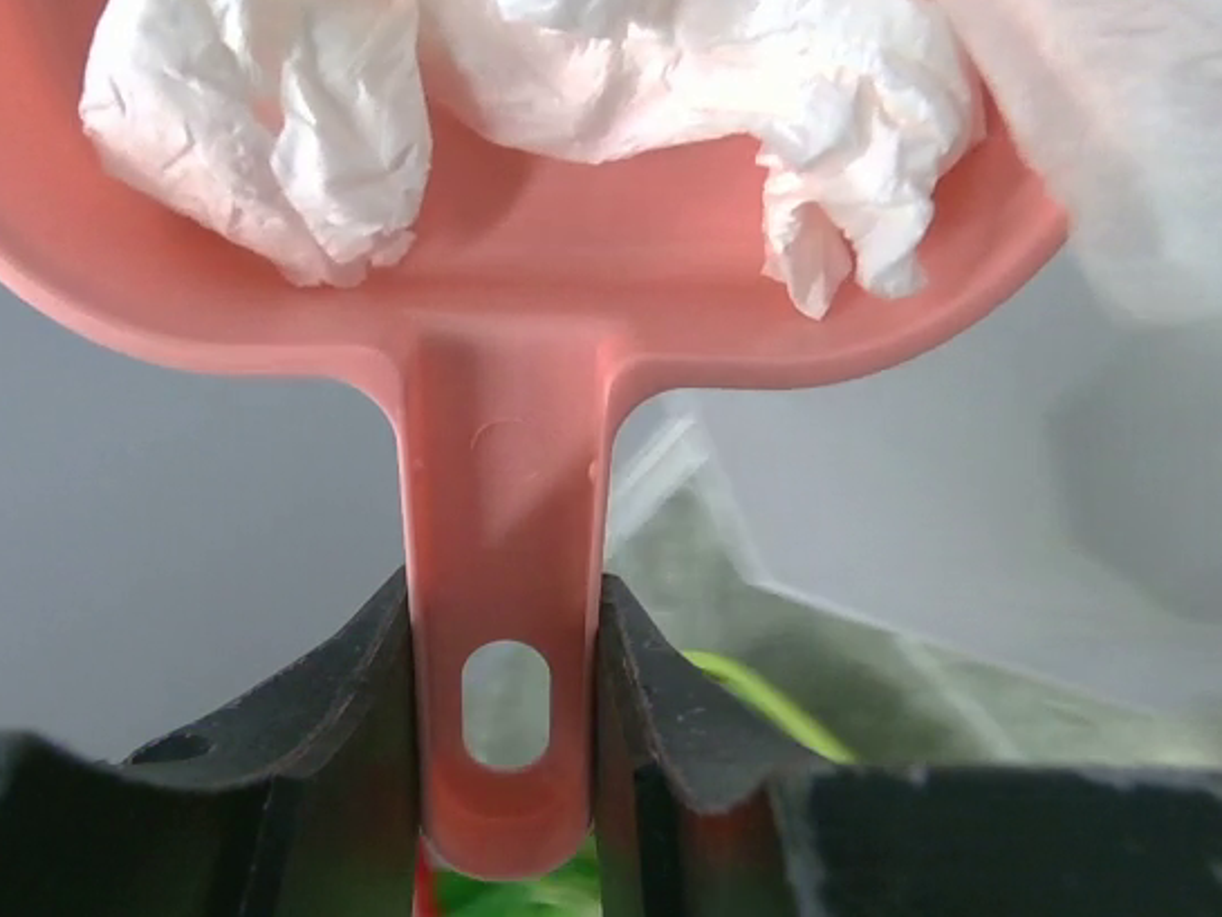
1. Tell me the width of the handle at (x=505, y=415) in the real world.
Somewhere near 0.025 m.
